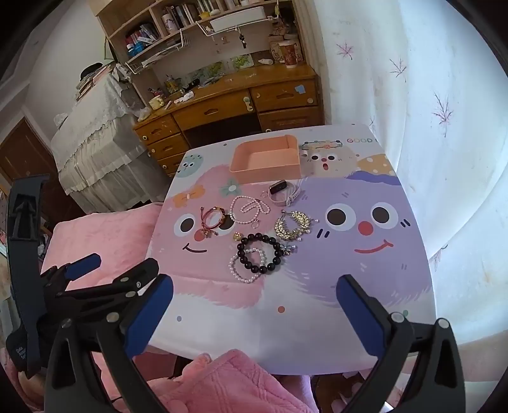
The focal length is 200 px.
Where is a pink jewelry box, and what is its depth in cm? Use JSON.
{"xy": [270, 158], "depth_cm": 52.8}
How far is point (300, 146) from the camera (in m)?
0.529
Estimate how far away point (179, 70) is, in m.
1.122
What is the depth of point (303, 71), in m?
0.774
